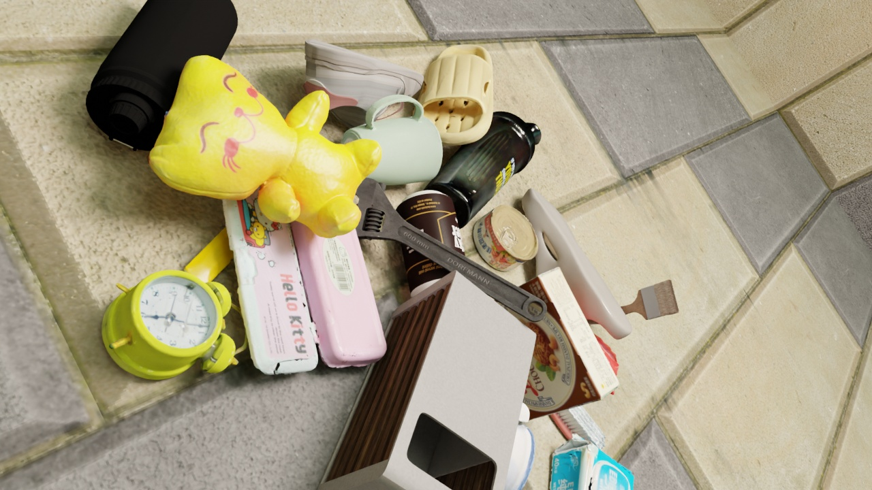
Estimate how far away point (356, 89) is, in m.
0.743
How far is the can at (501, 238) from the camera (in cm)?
85.7
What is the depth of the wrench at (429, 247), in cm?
68.4
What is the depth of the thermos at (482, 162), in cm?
86.1
